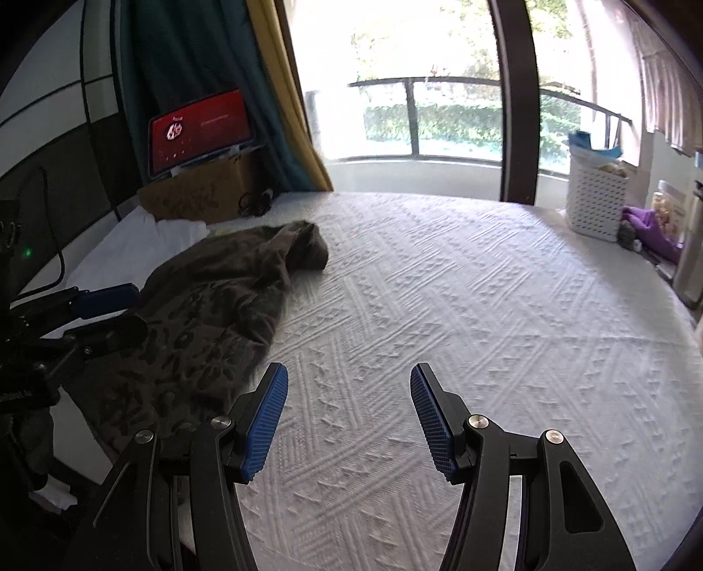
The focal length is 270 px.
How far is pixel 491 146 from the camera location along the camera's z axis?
1.363m

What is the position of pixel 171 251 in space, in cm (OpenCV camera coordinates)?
(-29.3, -8.0, 37.1)

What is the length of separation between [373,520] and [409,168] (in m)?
1.944

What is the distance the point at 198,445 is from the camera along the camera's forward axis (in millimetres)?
62

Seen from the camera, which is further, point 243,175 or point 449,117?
point 449,117

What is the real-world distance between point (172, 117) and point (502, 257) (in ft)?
2.306

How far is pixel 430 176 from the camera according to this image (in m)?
1.666

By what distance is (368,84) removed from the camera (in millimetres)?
1327

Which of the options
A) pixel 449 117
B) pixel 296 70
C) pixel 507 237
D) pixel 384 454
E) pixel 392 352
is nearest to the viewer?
pixel 384 454

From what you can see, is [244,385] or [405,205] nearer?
[244,385]

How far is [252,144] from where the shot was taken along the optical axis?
457 millimetres

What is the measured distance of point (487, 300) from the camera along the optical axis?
23.9cm

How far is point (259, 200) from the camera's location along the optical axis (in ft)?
1.673

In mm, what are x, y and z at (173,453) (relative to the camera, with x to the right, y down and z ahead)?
(-55, 48, 61)

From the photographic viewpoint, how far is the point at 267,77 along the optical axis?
35.2 centimetres

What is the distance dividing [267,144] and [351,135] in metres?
1.427

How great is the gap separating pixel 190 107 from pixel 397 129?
149.8cm

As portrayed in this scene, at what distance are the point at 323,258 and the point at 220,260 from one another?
13.4 cm

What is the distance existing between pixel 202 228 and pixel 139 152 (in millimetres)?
345

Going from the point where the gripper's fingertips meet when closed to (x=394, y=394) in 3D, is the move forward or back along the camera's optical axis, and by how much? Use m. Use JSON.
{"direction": "forward", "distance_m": 0.053}

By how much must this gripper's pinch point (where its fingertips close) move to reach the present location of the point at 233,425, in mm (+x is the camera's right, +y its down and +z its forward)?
(-38, 3, -56)

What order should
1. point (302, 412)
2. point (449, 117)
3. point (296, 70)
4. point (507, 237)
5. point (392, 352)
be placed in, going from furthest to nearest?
point (449, 117)
point (296, 70)
point (507, 237)
point (392, 352)
point (302, 412)

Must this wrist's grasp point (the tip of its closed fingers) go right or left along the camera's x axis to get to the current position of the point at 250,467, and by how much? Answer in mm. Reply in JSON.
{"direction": "left", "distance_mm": 30}

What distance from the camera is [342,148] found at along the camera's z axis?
175.2 cm

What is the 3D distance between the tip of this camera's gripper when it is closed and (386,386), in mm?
70

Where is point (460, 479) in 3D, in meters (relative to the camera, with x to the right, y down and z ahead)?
(0.032, 0.052, 0.061)

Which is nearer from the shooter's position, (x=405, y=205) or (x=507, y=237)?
(x=507, y=237)
